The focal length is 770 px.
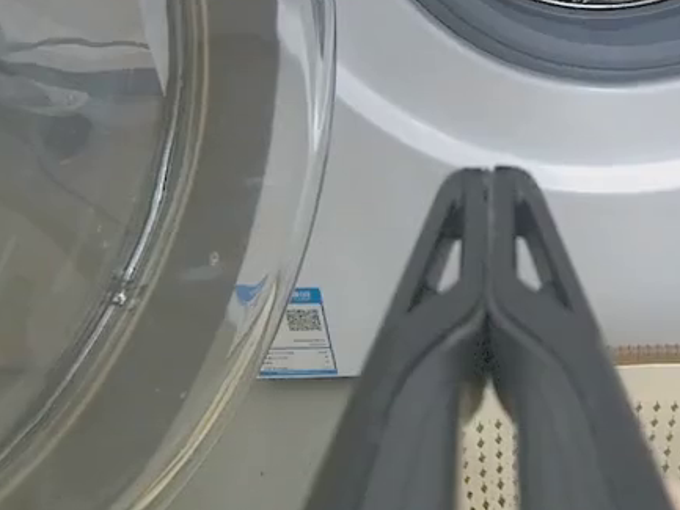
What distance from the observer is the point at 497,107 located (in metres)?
0.502

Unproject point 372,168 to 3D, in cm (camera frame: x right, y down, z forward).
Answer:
(2.1, -5.8, 53.0)

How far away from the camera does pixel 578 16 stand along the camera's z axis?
0.472m

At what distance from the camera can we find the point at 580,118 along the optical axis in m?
0.496

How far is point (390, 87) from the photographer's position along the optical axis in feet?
1.652

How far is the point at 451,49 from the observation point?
1.570 feet

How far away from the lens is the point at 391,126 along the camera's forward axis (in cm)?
51.1

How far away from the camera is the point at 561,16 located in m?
0.472

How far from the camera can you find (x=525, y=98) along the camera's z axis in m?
0.494

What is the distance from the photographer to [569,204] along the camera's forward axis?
52.6 centimetres

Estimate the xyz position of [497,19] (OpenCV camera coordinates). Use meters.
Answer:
(0.096, -0.148, 0.464)

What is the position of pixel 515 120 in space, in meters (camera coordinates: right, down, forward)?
(0.117, -0.090, 0.506)
